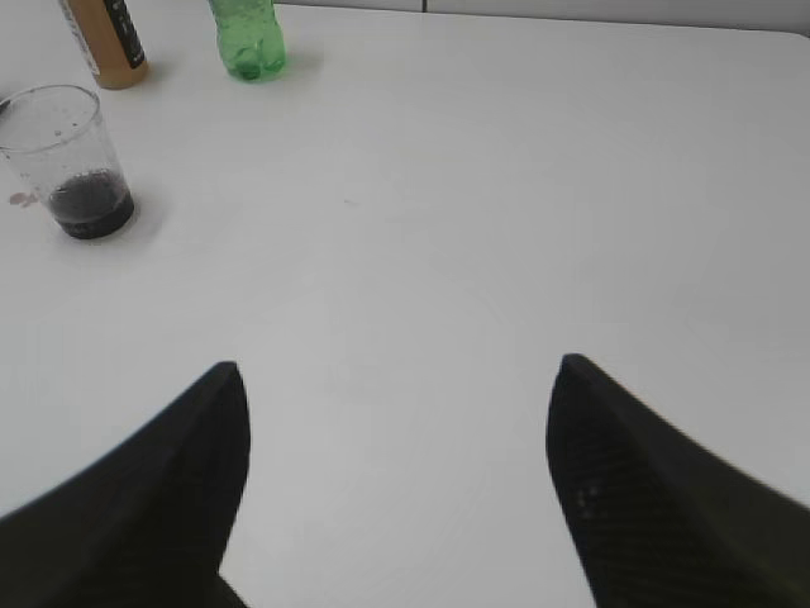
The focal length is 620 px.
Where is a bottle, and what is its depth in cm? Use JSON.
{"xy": [103, 28], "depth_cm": 53.8}
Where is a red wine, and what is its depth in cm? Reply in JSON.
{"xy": [91, 205], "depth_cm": 42.6}
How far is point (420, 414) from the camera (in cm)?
36.2
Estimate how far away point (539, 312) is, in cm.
40.8
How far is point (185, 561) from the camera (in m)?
0.087
